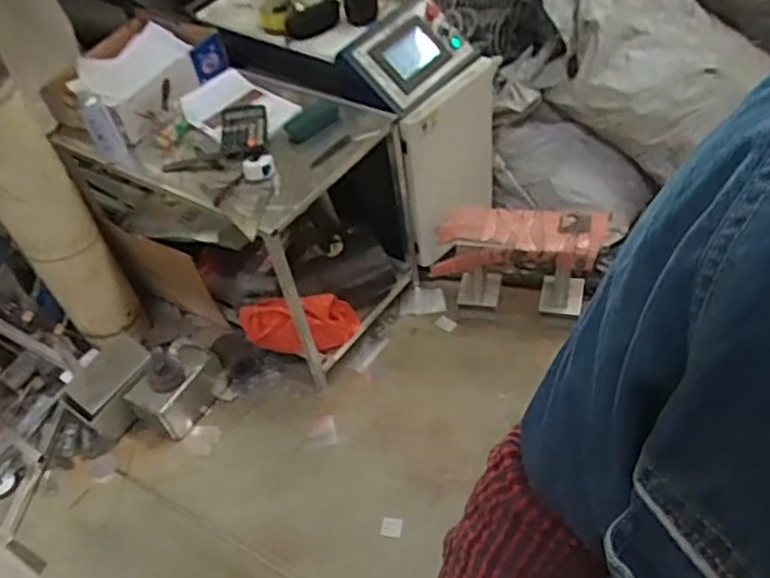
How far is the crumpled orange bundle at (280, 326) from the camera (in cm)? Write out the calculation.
Opposite edges: (243, 330), (360, 321)
True size ≈ 32.9 cm
Apparent size = √((360 − 243)² + (330 − 321)²) = 117 px
Focal length ≈ 680 px
Depth = focal length × true size / apparent size = 680 × 32.9 / 117 = 191.2 cm
